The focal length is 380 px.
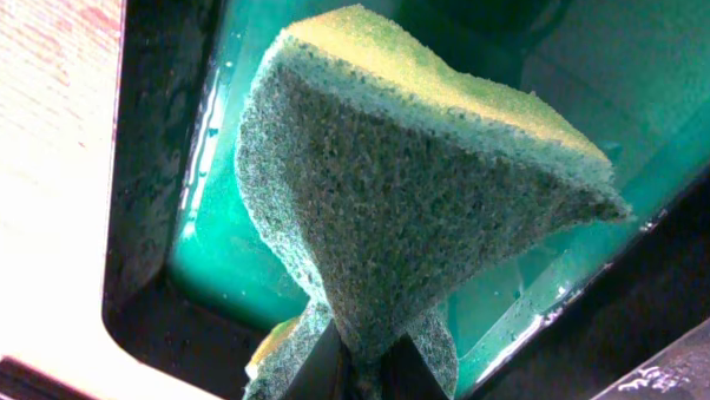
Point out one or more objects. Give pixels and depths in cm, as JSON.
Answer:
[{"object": "green-and-yellow sponge", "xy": [421, 214], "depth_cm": 6.6}, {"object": "dark-green rectangular tray", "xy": [215, 267], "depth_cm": 19.0}]

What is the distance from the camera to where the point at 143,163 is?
0.132 metres

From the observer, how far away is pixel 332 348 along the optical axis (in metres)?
0.074

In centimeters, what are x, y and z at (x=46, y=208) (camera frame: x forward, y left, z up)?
(20.0, 16.0, -0.4)

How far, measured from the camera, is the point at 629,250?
13.7cm

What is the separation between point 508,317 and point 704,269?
75mm

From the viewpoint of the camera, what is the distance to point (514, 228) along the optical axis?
0.223 ft

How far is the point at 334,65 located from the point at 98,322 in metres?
0.264

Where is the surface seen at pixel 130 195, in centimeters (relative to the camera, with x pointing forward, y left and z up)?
(13.5, 7.8, 0.2)

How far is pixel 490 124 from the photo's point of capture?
0.061m

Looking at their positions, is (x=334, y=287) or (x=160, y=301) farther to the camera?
(x=160, y=301)

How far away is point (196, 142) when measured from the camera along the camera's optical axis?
0.501ft

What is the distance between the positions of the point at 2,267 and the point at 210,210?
0.165 m

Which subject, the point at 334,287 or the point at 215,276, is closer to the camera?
the point at 334,287

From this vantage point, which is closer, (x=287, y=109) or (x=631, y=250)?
(x=287, y=109)

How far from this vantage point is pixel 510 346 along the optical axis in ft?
0.571

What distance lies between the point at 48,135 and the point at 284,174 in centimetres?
16.2

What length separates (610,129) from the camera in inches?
4.75
